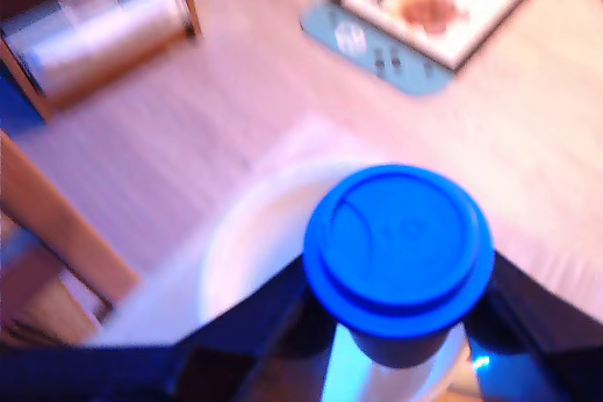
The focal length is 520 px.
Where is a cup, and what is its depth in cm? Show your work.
Pixel: (399, 256)
Edges: (331, 189), (461, 319)
Size in pixels = √((461 − 331)² + (319 − 189)²) = 184 px
Physical size ≈ 3.4 cm
Distance from the camera = focal length × physical size / size in pixels = 520 × 3.4 / 184 = 9.6 cm
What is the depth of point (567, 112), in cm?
129.0
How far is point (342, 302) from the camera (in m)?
0.091
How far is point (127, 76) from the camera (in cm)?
122.8
